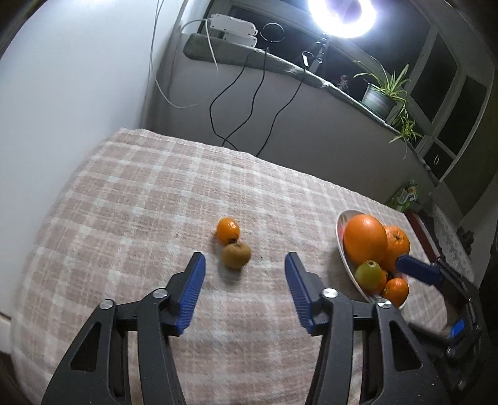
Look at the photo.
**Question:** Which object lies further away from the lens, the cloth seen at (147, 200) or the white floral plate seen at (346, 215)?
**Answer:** the white floral plate

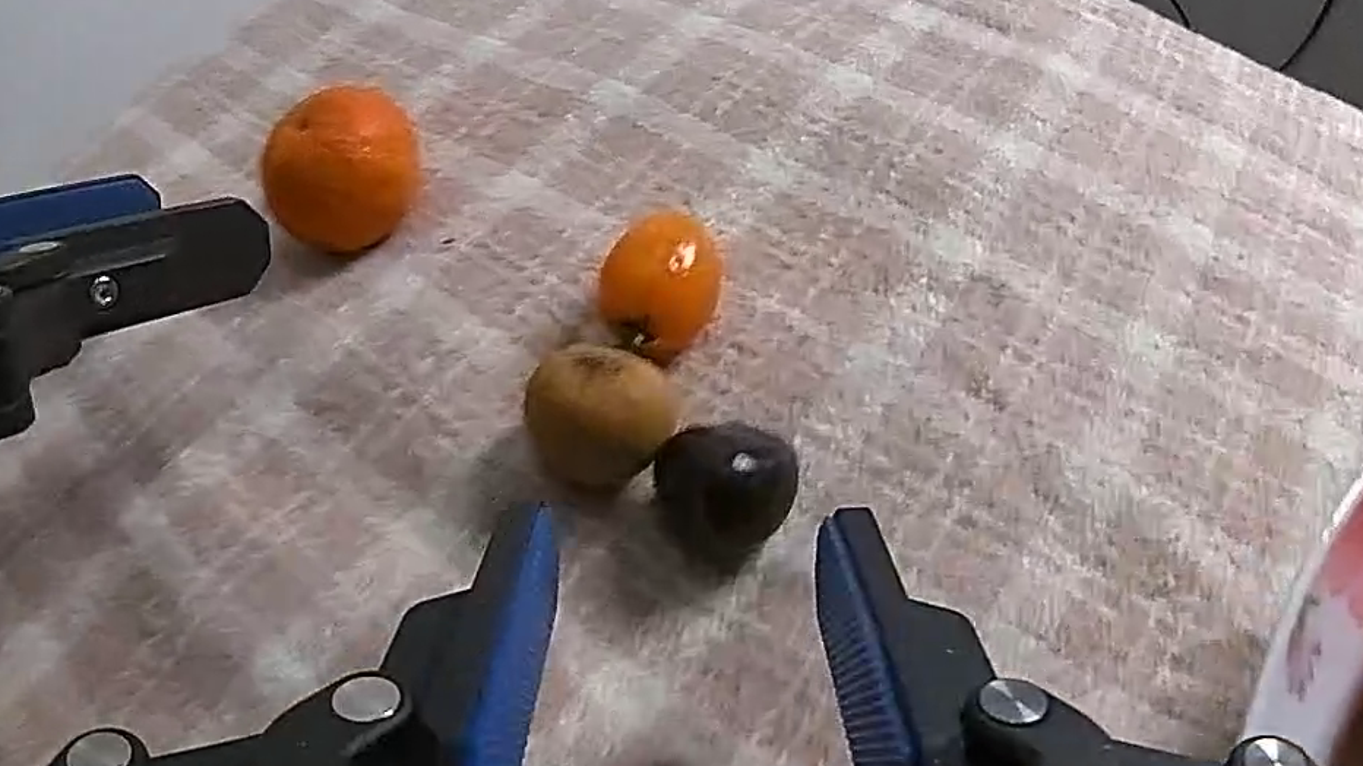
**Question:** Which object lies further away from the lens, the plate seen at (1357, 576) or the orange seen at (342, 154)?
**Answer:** the orange

